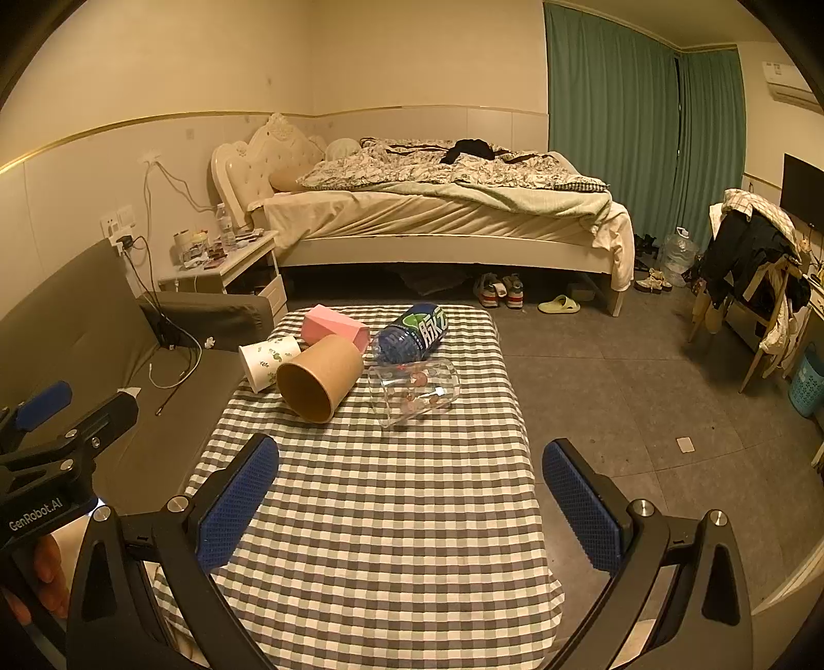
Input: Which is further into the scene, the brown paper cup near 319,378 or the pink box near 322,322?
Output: It would be the pink box.
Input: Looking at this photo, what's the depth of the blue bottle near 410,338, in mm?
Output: Maybe 421 millimetres.
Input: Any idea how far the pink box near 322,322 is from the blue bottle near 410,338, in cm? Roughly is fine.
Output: About 14 centimetres.
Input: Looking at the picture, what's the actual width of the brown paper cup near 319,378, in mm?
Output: I'd estimate 72 millimetres.
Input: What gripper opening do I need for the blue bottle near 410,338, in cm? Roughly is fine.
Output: Around 7 centimetres across.
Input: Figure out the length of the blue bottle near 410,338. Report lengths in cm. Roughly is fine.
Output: My estimate is 12 centimetres.
